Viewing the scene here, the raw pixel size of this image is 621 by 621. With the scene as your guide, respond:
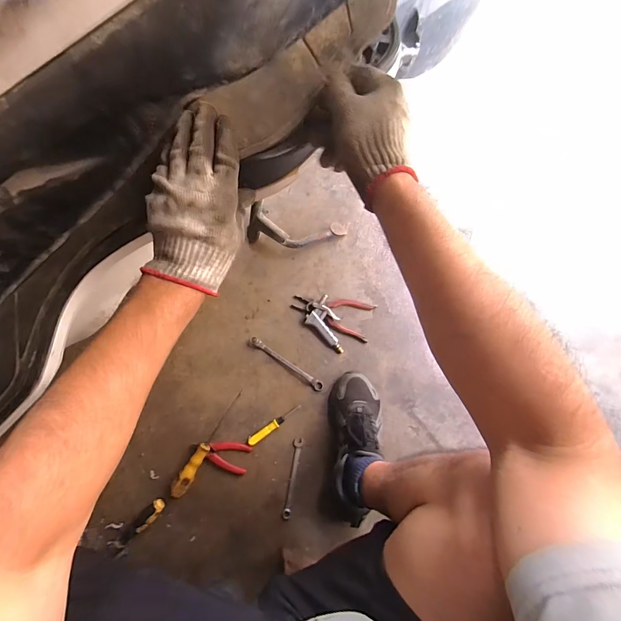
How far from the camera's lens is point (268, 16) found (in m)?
0.296

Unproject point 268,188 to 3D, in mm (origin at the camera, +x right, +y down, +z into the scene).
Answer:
(-47, -136, 364)

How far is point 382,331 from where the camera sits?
0.770 metres

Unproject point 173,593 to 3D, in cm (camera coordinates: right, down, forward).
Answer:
(-17.7, 36.6, 41.6)

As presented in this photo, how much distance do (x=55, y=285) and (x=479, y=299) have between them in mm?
471

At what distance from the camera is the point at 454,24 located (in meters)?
0.578

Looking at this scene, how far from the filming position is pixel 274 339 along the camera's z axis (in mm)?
759

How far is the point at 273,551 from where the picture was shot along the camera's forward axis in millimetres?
668

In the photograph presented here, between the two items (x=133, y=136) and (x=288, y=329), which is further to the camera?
(x=288, y=329)

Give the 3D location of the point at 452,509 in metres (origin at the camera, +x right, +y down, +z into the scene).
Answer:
(0.122, 0.172, 0.280)

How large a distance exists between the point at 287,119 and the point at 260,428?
1.977 ft

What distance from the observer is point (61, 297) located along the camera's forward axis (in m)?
0.404

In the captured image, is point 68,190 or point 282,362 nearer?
point 68,190

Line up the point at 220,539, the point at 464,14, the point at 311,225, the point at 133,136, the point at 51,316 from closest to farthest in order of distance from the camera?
the point at 133,136, the point at 51,316, the point at 464,14, the point at 220,539, the point at 311,225

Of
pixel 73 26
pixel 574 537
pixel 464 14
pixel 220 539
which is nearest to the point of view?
pixel 574 537

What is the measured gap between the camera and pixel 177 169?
0.300 metres

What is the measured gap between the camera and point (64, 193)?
35.2 centimetres

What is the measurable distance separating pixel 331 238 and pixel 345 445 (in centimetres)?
48.0

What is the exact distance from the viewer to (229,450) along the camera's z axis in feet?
2.301

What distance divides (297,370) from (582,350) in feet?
2.537

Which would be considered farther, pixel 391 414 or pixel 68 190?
pixel 391 414

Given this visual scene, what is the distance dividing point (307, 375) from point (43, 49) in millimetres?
633

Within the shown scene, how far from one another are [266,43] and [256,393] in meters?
0.613
